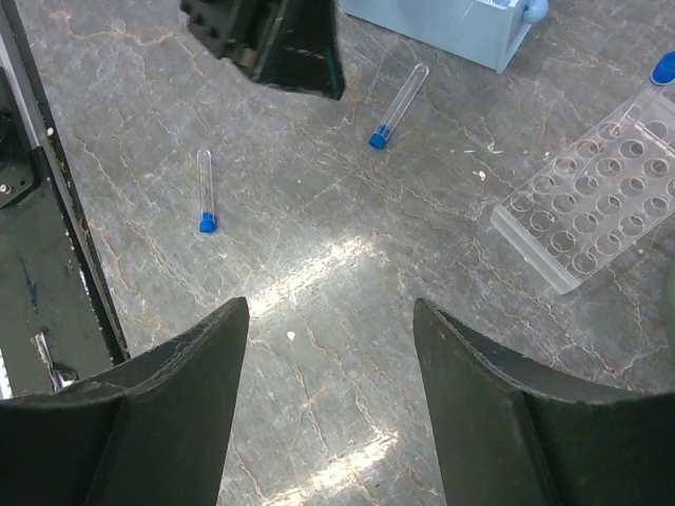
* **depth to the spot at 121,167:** 432 millimetres
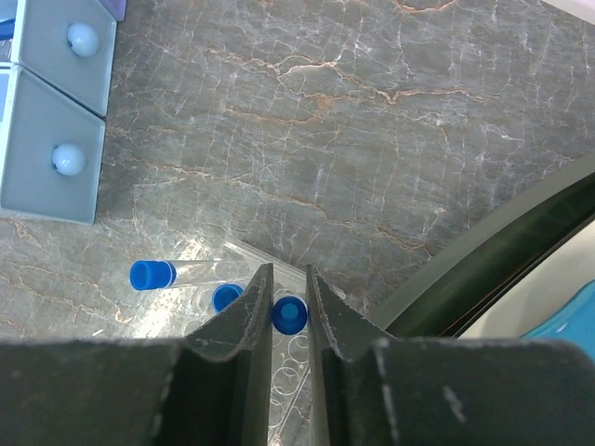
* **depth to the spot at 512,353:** 33 millimetres
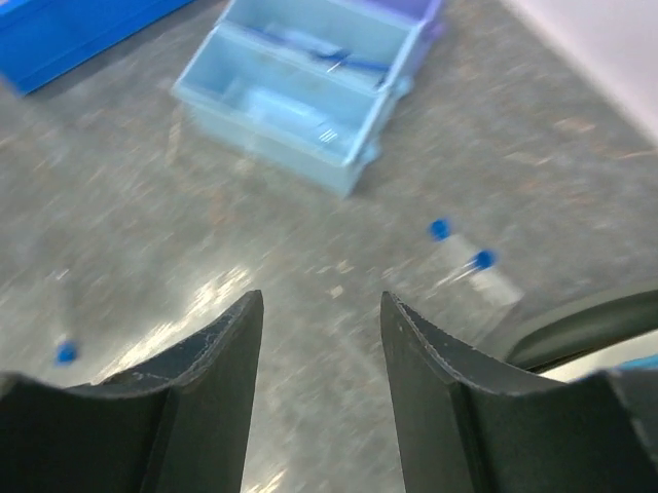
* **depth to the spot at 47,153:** 405 millimetres
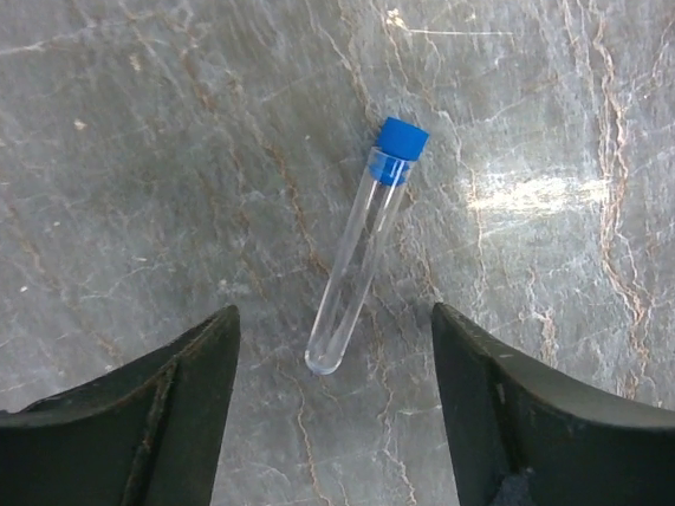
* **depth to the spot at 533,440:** 72 millimetres
